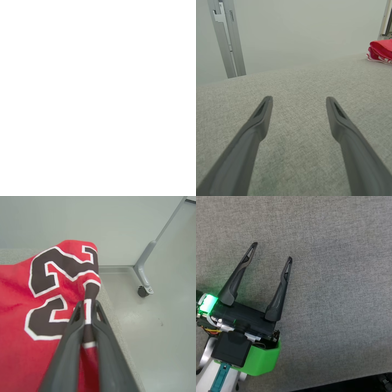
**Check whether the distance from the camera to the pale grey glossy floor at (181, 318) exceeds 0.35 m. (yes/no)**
Yes

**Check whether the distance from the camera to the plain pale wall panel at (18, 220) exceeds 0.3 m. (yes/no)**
Yes

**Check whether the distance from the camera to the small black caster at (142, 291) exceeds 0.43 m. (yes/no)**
Yes

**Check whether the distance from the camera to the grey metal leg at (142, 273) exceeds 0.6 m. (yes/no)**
Yes

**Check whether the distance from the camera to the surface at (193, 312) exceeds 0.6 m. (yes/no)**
Yes

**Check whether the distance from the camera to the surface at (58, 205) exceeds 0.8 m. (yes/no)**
No

